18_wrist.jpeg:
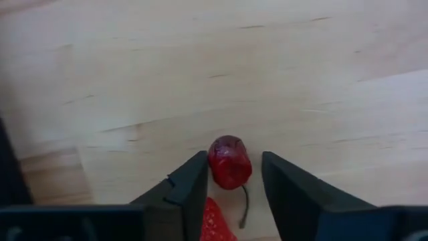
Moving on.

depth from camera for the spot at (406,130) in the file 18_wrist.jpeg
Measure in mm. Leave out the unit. 100
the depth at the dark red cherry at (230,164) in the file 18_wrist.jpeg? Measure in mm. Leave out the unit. 88
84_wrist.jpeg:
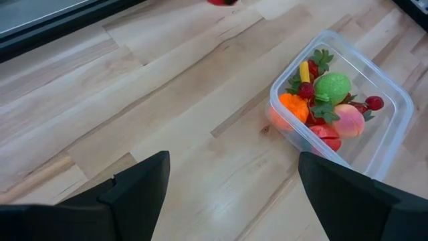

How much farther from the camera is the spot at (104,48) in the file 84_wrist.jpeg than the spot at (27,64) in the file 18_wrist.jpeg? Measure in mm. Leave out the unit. 194
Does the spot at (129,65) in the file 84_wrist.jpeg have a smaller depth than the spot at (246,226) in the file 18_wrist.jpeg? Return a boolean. False
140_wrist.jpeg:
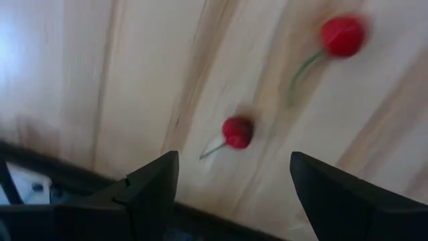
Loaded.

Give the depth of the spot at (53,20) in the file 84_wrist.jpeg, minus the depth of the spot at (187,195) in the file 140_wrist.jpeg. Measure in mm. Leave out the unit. 81
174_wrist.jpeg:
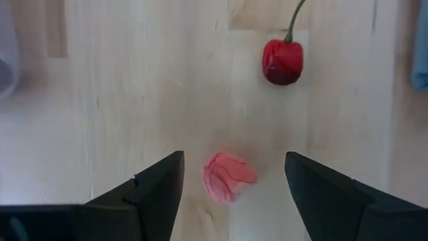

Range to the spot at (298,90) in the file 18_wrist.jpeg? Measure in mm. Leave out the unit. 100
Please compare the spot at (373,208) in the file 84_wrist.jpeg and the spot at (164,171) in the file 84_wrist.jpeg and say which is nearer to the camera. spot at (373,208) in the file 84_wrist.jpeg
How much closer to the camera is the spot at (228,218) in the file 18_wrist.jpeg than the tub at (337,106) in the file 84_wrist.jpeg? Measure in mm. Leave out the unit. 195
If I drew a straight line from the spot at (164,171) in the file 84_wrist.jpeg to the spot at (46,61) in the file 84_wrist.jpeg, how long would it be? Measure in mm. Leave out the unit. 285
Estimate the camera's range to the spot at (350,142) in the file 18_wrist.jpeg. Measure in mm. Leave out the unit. 103
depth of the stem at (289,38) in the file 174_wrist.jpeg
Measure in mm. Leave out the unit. 116
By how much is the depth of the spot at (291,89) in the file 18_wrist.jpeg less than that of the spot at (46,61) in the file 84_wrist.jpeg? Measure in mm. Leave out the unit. 177
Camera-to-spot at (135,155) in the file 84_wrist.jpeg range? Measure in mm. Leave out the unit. 264
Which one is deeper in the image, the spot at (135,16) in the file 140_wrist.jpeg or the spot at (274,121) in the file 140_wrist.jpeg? spot at (274,121) in the file 140_wrist.jpeg
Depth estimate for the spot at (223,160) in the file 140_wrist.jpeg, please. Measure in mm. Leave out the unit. 180
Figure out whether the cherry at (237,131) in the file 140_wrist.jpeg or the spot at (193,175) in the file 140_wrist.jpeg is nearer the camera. cherry at (237,131) in the file 140_wrist.jpeg
